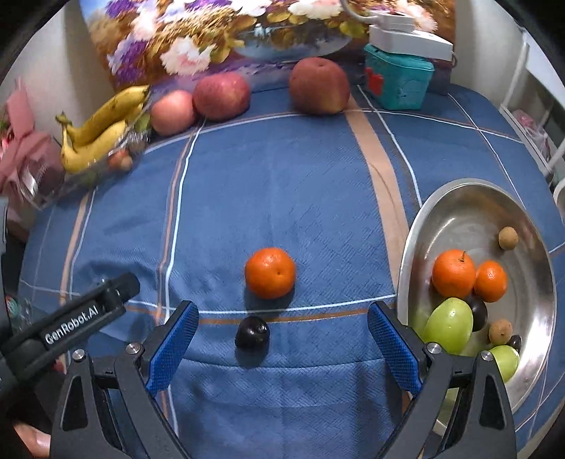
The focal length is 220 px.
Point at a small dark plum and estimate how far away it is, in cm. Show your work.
Position in the image: (253, 333)
Opposite edges: (237, 329), (269, 339)
Apparent size = √((269 - 237)² + (339 - 329)²) = 34 px
True size ≈ 2.3 cm
Distance from the camera = focal length × true size / apparent size = 220 × 2.3 / 34 = 14.9 cm
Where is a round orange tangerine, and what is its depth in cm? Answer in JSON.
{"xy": [269, 273], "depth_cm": 14.3}
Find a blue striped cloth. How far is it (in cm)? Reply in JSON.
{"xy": [282, 184], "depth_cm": 19.8}
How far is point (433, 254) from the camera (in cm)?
15.3
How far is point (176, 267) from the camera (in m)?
0.185
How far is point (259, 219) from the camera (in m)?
0.189
